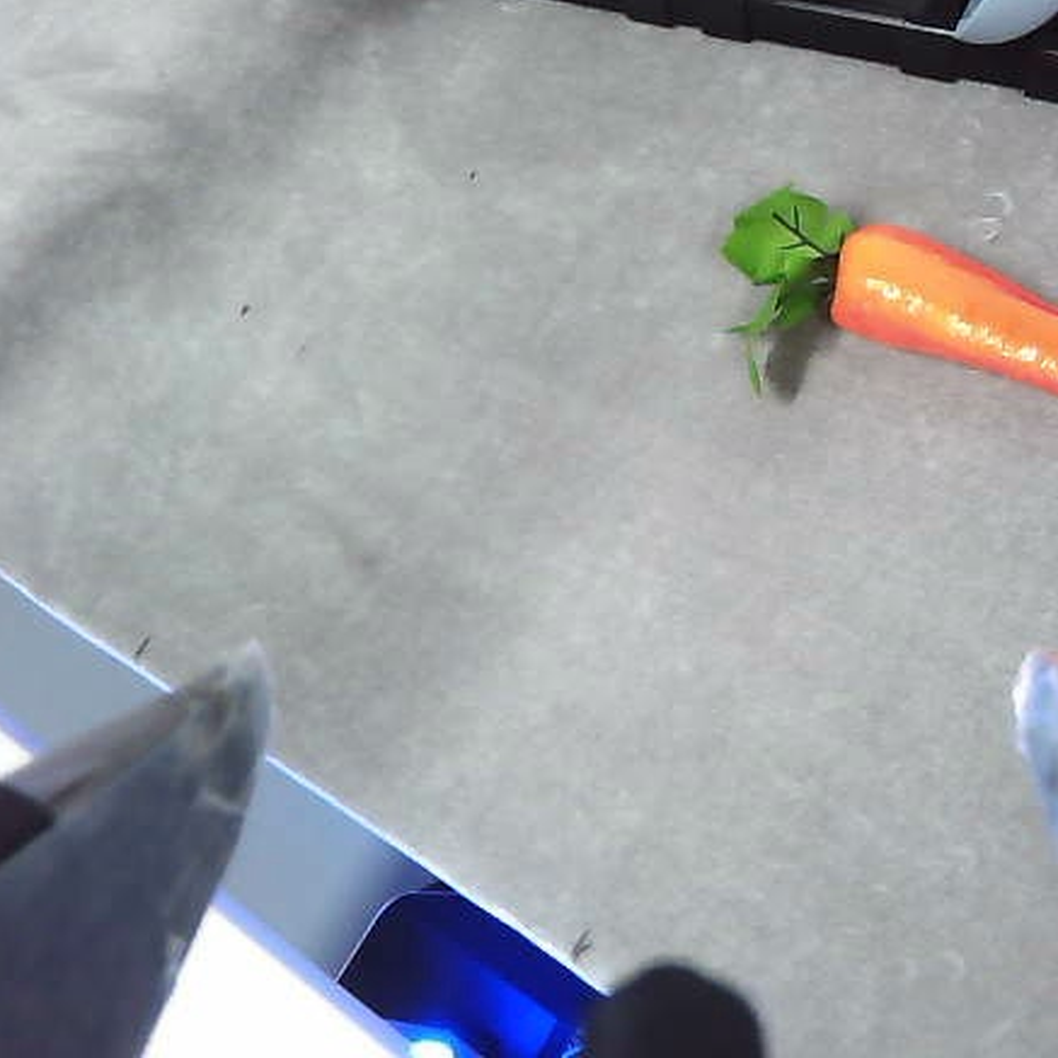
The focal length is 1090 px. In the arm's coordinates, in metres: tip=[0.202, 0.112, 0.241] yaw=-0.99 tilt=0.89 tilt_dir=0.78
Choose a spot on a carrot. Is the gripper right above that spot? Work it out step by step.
Carrot: at (1022, 325)
Where the gripper would land: (818, 912)
Gap right in the picture ≈ 0.082 m
Gap up in the picture ≈ 0.176 m
Picture right, in the arm's axes = (cos(yaw), sin(yaw)) = (cos(-0.99), sin(-0.99)) = (0.549, -0.836)
Picture up, in the arm's axes = (-sin(yaw), cos(yaw)) = (0.836, 0.549)
Move = gap right × picture right + gap up × picture up = 0.082 × (0.549, -0.836) + 0.176 × (0.836, 0.549) = (0.192, 0.028) m
Target = tip + move = (0.202, 0.112) + (0.192, 0.028) = (0.394, 0.140) m
Distance to move = √(0.192² + 0.028²) = 0.194 m
Lined up (within 0.02 m)? 0.194 ≥ 0.02, so no
